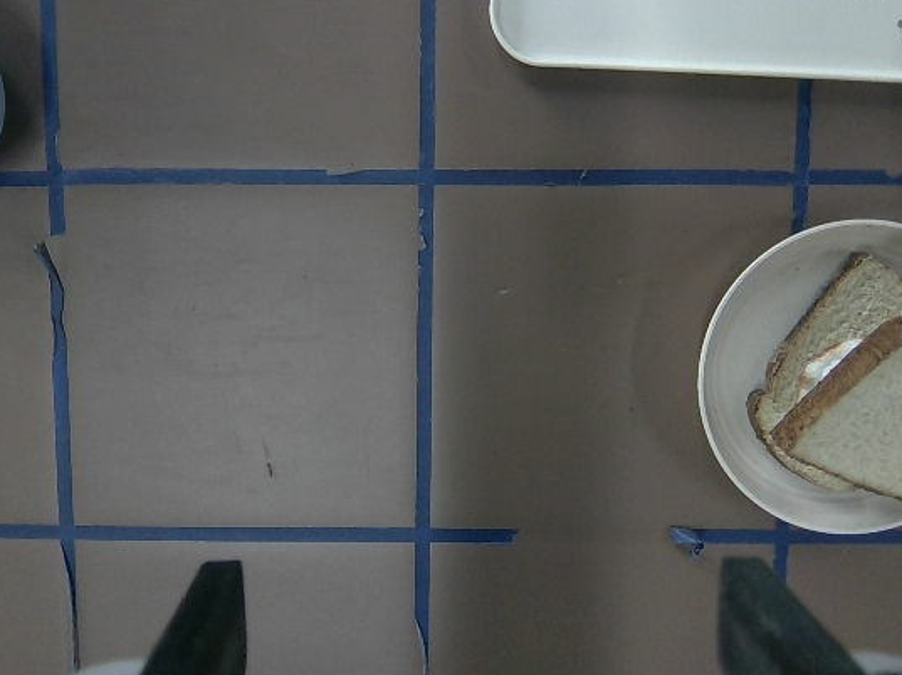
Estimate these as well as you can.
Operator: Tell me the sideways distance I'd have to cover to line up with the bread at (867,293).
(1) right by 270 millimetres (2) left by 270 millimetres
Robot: 1
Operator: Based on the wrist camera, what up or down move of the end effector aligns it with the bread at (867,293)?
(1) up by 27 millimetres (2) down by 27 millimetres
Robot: 1
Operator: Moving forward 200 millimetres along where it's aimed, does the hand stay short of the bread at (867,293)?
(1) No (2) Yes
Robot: 2
